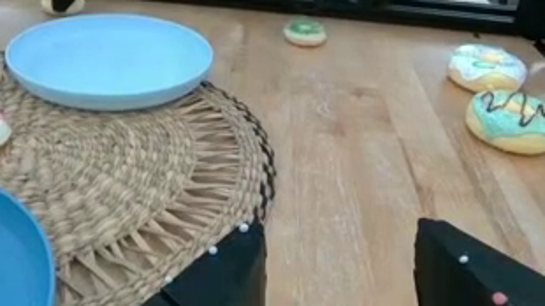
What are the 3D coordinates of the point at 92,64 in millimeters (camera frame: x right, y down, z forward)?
(-171, -84, 540)

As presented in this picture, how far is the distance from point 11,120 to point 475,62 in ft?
1.473

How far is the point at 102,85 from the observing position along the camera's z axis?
50.5 centimetres

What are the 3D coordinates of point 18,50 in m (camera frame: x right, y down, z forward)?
(-0.230, -0.093, 0.515)

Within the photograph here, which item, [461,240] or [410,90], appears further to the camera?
[410,90]

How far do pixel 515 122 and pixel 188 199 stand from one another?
287 millimetres

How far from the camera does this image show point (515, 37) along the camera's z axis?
0.751 metres

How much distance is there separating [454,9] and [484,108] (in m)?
0.311

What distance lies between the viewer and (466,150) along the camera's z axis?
48.9 centimetres

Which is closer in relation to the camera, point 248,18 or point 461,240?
point 461,240

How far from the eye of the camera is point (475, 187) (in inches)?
17.35

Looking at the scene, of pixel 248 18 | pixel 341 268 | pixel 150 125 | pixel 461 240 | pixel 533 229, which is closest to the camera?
pixel 461 240

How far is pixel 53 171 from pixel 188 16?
350mm

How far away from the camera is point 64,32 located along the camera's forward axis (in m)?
0.568

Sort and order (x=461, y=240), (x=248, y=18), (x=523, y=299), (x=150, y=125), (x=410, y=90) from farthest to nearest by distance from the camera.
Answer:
1. (x=248, y=18)
2. (x=410, y=90)
3. (x=150, y=125)
4. (x=461, y=240)
5. (x=523, y=299)

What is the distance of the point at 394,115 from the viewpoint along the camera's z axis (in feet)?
1.741

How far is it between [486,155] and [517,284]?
0.434 meters

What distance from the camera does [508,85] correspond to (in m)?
0.573

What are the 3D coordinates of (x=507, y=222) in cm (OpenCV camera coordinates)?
(16.9, 5.0, 40.7)

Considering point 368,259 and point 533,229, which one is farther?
point 533,229

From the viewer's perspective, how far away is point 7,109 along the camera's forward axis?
464mm

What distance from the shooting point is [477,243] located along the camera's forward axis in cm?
9.2

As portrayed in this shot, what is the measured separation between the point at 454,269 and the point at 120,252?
285mm
